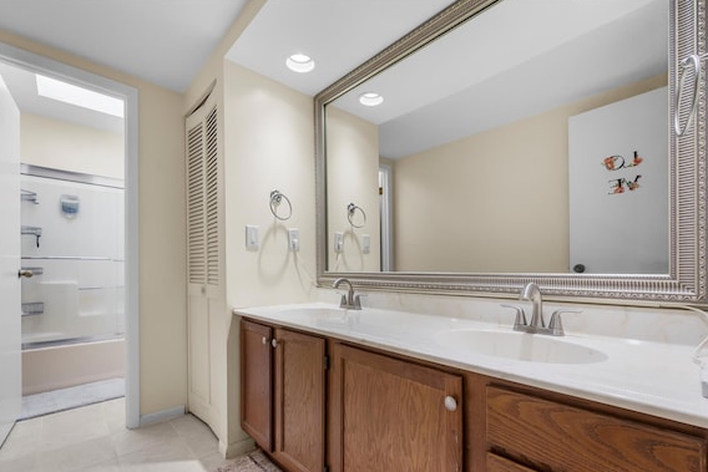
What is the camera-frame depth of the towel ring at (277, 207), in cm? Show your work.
Opposite edges: (279, 190), (280, 221)
Physical size across the line of sight ≈ 18.8 cm
Apparent size = √((280 − 279)² + (221 − 190)²) = 31 px
Focal length ≈ 330 px
Distance from the camera = focal length × physical size / apparent size = 330 × 18.8 / 31 = 200.1 cm
